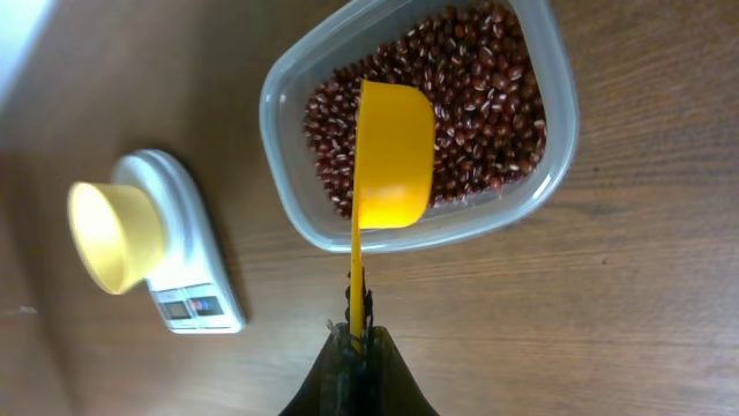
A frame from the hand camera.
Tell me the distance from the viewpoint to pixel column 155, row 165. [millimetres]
About 392 mm from the camera.
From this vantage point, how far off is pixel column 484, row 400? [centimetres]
26.6 cm.
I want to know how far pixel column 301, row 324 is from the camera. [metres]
It's about 0.360 m away.
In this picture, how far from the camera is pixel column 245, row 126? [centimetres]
It's 34.8 cm away.
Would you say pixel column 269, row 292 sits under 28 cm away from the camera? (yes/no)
No
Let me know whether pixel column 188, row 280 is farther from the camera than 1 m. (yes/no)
No
